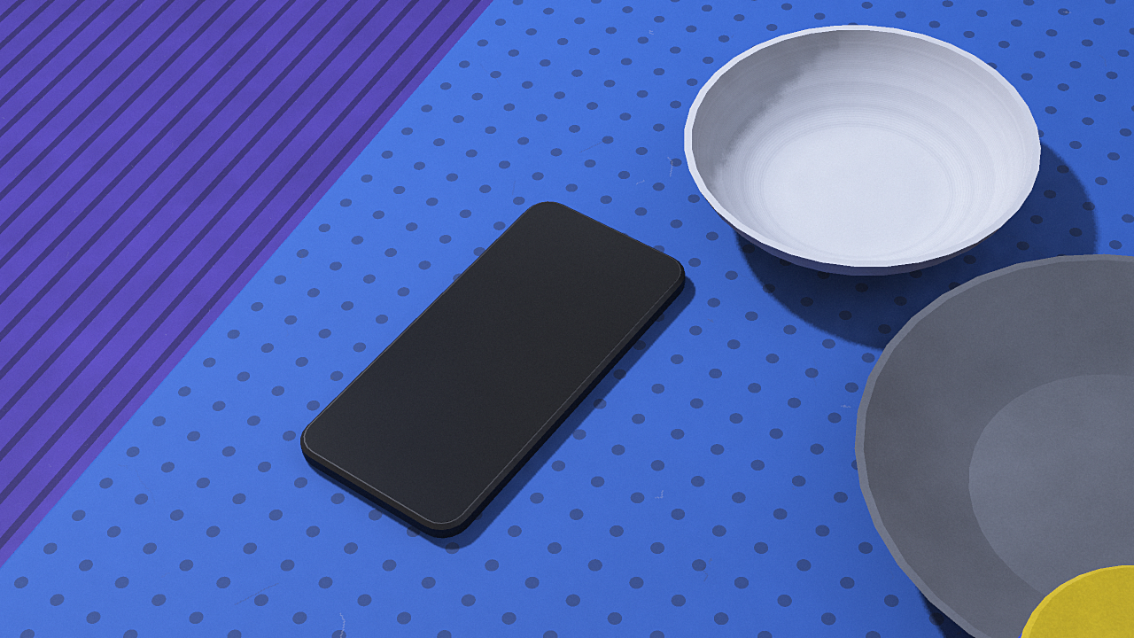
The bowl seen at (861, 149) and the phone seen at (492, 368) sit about 0.188 m from each other.
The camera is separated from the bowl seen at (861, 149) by 0.763 m.
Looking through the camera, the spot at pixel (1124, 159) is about 0.757 m away.
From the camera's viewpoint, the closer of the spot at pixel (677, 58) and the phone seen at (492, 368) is the phone seen at (492, 368).
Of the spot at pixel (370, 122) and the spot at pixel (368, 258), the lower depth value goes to the spot at pixel (368, 258).
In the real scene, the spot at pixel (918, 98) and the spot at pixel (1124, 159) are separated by 0.087 m, point to point.
